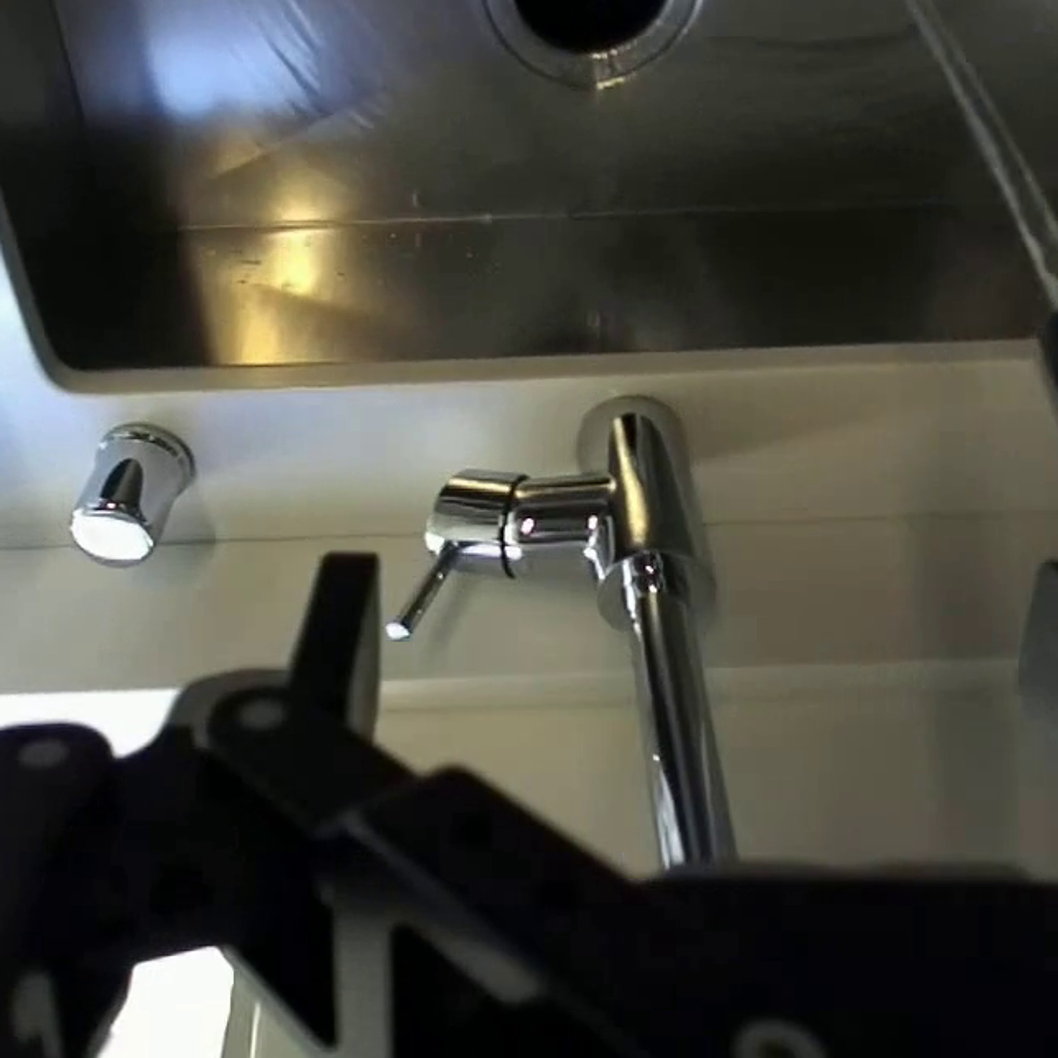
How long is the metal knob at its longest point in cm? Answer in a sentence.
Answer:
It's about 7.1 centimeters long.
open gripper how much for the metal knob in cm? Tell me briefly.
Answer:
Close to 4.1 centimeters.
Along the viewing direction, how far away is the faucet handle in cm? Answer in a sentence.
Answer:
It's roughly 53.4 centimeters from the lens.
